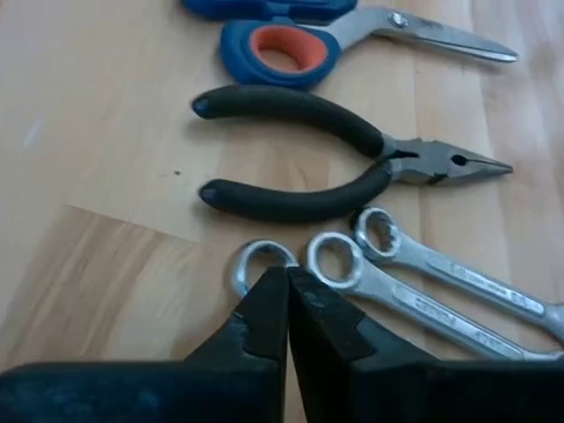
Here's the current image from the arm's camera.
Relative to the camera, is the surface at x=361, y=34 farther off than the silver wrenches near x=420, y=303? yes
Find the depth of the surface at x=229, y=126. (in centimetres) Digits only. 14.4
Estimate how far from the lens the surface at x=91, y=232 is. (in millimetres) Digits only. 109
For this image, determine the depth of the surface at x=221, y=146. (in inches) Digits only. 5.5
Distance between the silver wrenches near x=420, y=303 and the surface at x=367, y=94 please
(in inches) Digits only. 3.8
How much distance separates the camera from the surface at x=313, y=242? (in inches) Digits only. 5.2
